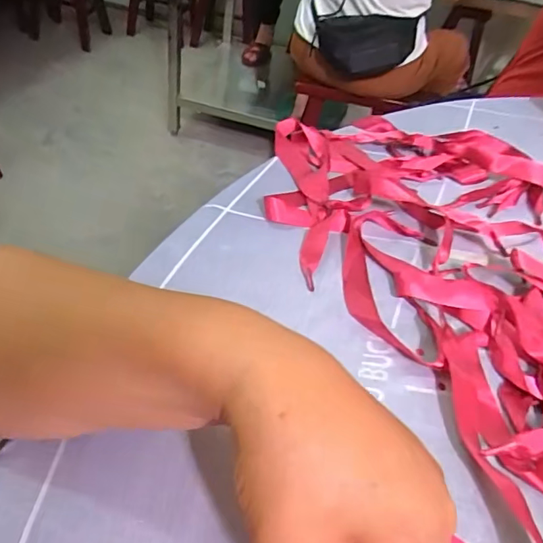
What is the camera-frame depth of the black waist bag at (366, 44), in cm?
128.3
